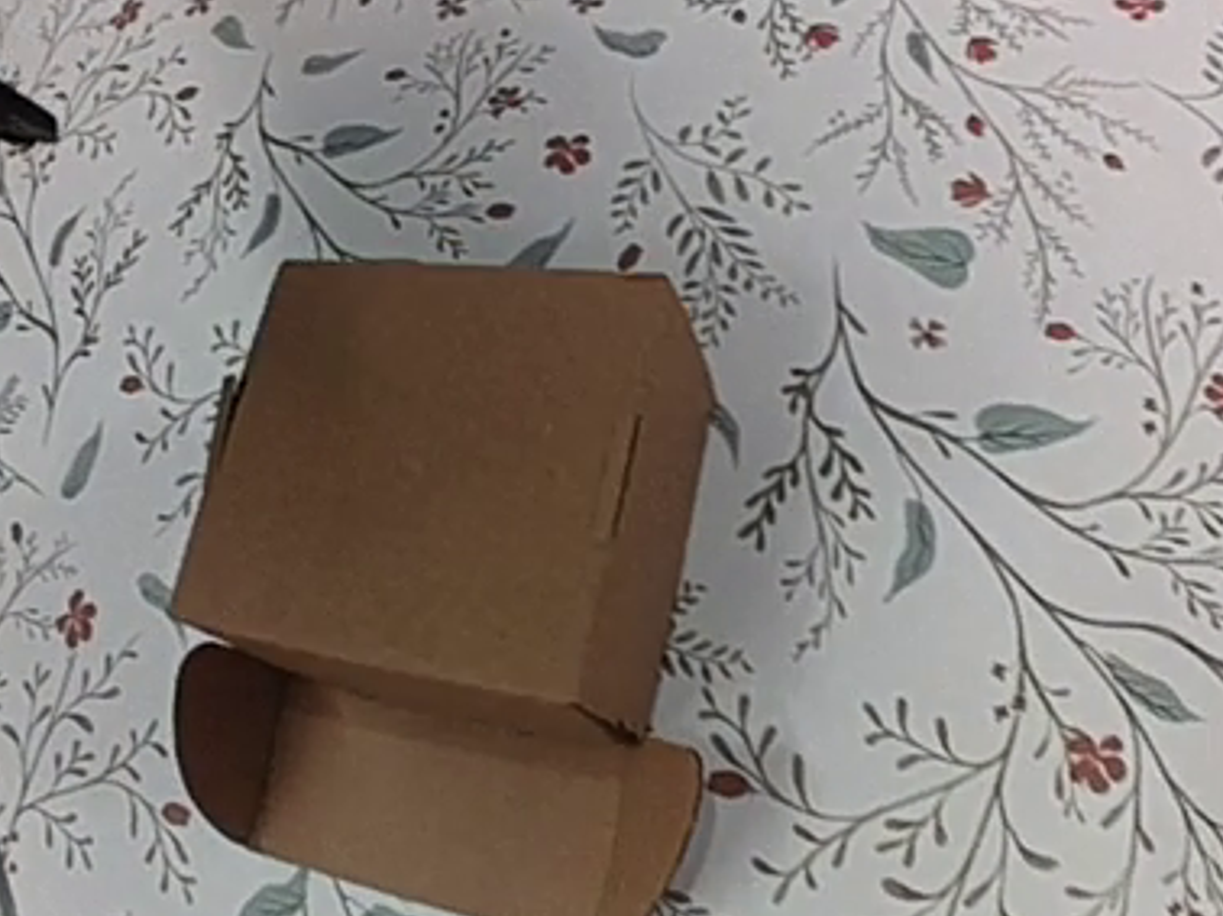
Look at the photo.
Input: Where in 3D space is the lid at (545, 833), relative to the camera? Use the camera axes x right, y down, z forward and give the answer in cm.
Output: (-1.2, 9.9, 27.7)
